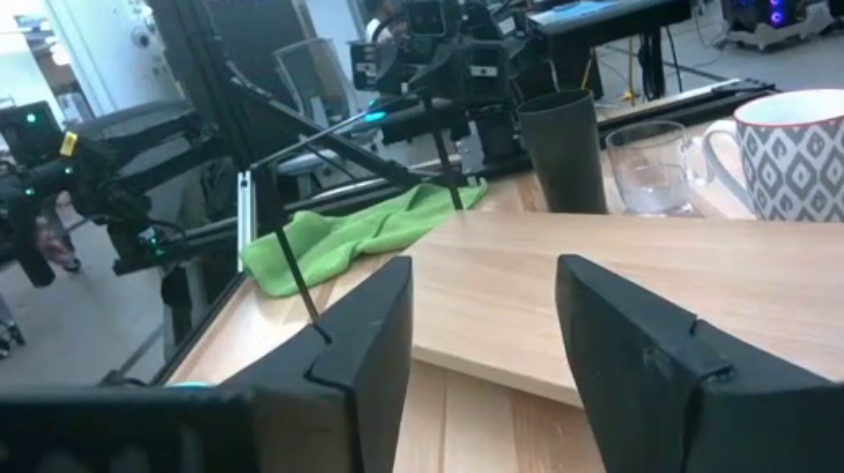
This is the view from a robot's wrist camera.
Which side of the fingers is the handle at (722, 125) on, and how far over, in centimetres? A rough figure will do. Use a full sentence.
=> Relative to the jaws, the side-to-side position of the handle at (722, 125) is 23 centimetres to the right.
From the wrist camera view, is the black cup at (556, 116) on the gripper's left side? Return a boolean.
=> false
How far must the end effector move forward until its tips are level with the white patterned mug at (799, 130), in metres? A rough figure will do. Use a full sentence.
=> The approach-axis offset between the TCP and the white patterned mug at (799, 130) is 0.26 metres.
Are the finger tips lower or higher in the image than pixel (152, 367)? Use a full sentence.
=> The finger tips are higher in the image.
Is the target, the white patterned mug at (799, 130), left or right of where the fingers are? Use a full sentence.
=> With respect to the fingers, the white patterned mug at (799, 130) is located on the right.
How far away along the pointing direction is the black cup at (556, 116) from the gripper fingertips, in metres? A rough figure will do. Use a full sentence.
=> Measured along the approach axis, the fingertips are short of the black cup at (556, 116) by 0.40 metres.
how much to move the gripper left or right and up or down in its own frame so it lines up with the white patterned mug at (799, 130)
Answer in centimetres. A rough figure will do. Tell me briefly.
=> You'd move 24 centimetres to the right and 4 centimetres down.
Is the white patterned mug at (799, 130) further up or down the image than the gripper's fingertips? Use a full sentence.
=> The white patterned mug at (799, 130) is further up in the image.
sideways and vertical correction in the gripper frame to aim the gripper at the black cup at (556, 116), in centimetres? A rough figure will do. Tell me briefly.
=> You'd move 11 centimetres to the right and 6 centimetres down.
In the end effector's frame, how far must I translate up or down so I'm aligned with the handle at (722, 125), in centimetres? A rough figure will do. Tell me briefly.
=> It's 5 centimetres down.
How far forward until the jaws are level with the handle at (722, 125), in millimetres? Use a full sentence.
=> For the fingertips to be even with the handle at (722, 125), the arm must advance 328 millimetres.
